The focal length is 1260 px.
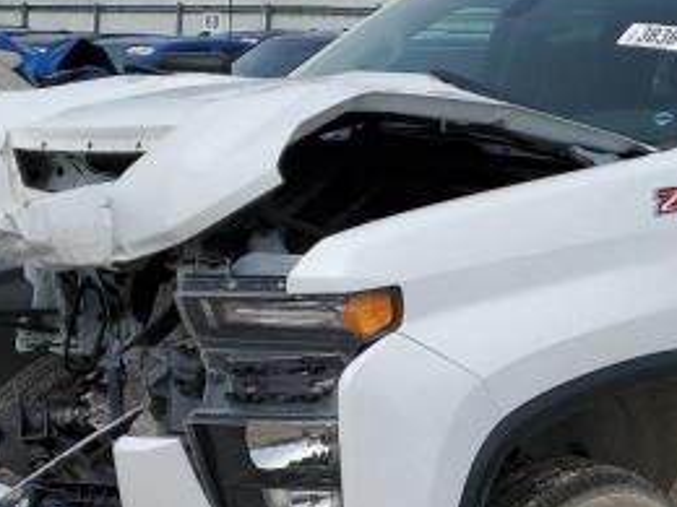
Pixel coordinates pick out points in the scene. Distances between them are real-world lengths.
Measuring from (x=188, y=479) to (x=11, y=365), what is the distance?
313 cm

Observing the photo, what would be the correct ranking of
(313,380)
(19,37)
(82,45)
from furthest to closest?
(19,37) > (82,45) > (313,380)

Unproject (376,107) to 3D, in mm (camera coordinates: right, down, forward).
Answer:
(81, -298, 2623)

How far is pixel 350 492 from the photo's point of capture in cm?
225

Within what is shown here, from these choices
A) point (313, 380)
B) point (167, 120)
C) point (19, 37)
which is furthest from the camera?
point (19, 37)

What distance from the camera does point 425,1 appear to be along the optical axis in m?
4.28

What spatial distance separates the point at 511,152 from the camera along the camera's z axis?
3.06m

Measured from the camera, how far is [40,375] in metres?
3.46

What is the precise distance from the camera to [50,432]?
3208 millimetres

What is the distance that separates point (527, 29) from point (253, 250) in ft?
4.80

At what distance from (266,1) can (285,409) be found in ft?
74.6

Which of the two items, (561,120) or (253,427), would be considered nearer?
(253,427)

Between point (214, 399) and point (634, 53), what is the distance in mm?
1709

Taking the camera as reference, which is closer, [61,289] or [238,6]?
[61,289]

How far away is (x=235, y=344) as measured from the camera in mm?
2352

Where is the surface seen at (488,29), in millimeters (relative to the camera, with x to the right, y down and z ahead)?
(460, -682, 3874)

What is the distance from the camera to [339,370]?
228 centimetres

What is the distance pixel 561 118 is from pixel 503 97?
1.09ft

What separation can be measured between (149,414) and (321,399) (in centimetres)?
47

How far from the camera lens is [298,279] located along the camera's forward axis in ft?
7.49

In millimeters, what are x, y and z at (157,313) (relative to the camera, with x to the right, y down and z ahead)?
(-407, 140, 2946)

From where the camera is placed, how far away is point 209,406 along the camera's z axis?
7.72 feet

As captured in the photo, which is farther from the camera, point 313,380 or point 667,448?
point 667,448
